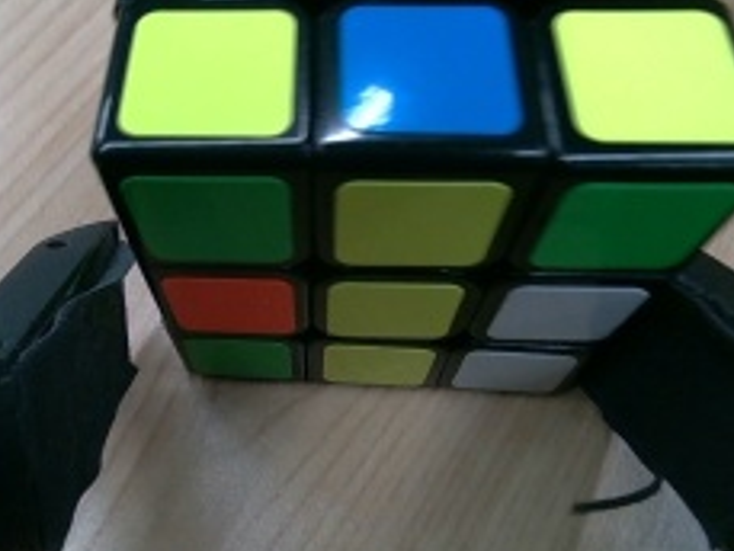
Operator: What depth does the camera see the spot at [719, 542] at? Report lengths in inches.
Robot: Maybe 2.8 inches.
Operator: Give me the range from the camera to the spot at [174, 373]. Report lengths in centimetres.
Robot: 10.5 centimetres.
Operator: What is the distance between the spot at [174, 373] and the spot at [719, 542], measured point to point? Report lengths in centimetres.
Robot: approx 7.3 centimetres
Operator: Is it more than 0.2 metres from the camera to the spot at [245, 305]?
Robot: No.
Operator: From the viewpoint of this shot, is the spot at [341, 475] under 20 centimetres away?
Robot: Yes.
